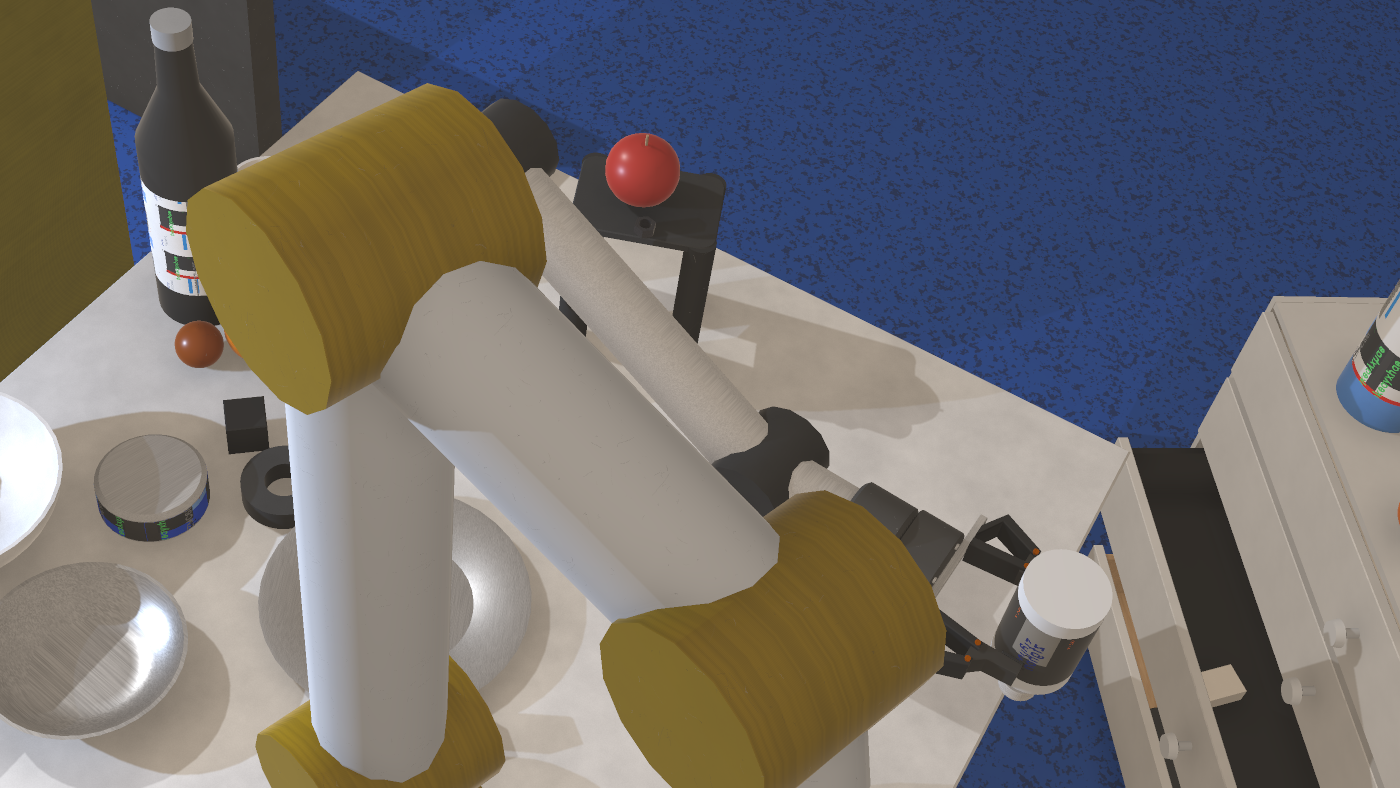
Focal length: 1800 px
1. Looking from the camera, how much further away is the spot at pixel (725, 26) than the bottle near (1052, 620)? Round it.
170 cm
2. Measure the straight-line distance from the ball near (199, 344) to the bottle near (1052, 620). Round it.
73 cm
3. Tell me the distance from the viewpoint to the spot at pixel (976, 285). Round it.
261 cm
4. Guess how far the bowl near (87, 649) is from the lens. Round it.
133 cm
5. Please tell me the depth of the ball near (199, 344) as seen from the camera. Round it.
148 cm
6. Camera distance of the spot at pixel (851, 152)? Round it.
276 cm
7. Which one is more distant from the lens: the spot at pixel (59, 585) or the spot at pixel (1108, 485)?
the spot at pixel (1108, 485)
